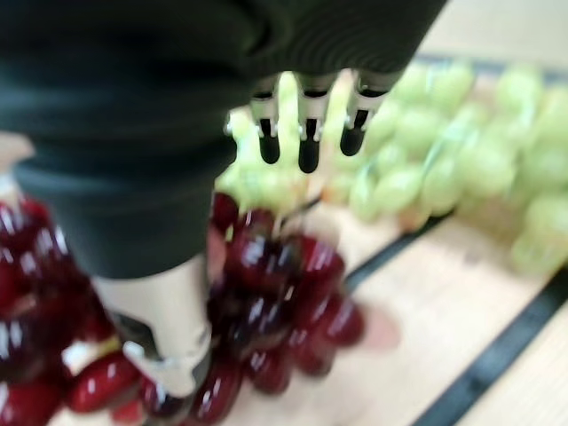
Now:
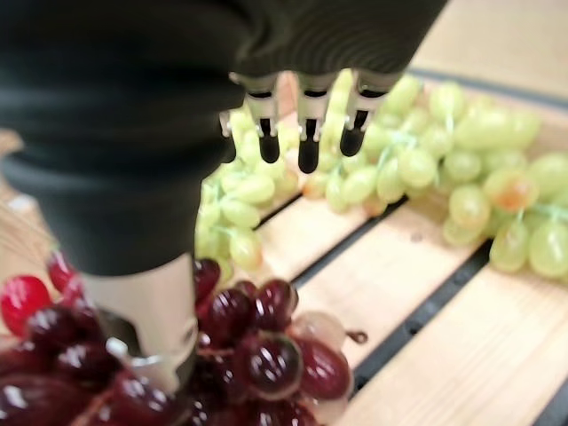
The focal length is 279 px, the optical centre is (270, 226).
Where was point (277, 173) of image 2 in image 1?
[290, 174]
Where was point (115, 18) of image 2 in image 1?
on the gripper
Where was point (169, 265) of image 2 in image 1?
on the gripper
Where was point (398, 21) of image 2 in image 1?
on the gripper
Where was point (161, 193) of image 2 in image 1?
on the gripper
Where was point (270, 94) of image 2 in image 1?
on the gripper
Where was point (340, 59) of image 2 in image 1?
on the gripper
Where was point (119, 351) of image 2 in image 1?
on the gripper
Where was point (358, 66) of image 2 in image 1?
on the gripper
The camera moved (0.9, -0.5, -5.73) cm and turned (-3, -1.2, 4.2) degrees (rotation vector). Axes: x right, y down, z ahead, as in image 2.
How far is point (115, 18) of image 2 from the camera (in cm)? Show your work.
In image 1: it moves with the camera, so can't triangulate
Depth by eye ≈ 3.8 cm
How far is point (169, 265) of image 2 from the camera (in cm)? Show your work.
In image 1: it moves with the camera, so can't triangulate
Depth by eye ≈ 6.6 cm
